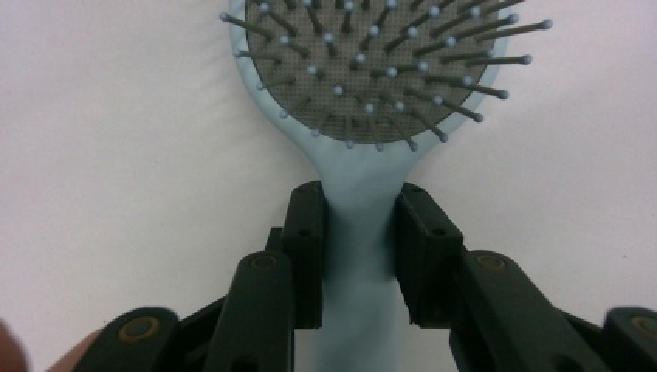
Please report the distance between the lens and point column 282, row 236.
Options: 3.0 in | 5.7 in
3.0 in
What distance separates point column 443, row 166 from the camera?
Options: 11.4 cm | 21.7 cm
11.4 cm
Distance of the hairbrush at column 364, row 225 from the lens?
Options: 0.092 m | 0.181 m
0.092 m
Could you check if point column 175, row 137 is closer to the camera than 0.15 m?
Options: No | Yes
Yes
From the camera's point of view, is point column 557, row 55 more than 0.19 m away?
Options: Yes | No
No
